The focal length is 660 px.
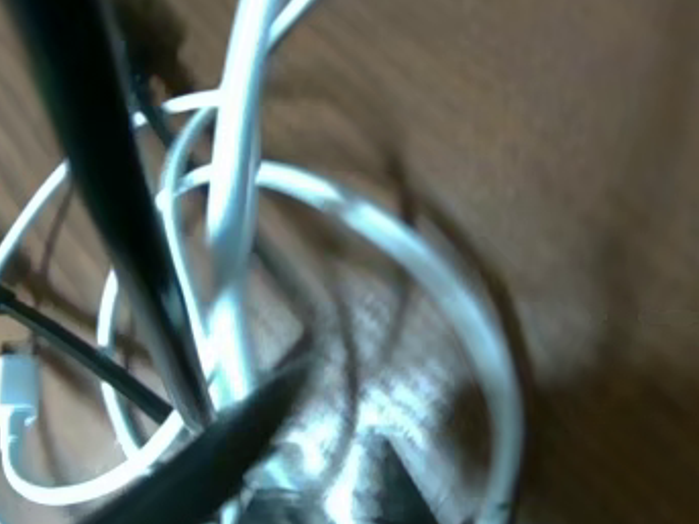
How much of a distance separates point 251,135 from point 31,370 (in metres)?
0.081

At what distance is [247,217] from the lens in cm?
13.6

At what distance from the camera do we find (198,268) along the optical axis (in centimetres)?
14.4

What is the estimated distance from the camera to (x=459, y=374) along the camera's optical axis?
118 mm

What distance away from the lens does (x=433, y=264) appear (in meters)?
0.122

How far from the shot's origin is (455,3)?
4.92 inches

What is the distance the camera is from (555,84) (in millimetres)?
117

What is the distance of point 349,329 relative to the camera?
12.7 centimetres

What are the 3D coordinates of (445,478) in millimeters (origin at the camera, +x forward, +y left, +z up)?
(118, -17, -38)

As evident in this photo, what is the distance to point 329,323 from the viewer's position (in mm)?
129

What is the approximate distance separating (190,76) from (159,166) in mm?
21

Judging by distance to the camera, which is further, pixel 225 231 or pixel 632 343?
pixel 225 231

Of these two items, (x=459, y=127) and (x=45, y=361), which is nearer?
(x=459, y=127)

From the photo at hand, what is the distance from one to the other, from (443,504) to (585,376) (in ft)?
0.110

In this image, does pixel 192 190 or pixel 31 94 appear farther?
pixel 31 94

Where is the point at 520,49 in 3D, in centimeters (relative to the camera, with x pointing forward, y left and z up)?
(12.0, -3.0, 3.8)

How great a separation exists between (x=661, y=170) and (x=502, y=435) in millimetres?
51

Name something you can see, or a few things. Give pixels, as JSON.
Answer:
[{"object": "black cable", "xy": [90, 135]}, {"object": "white cable", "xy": [457, 319]}]
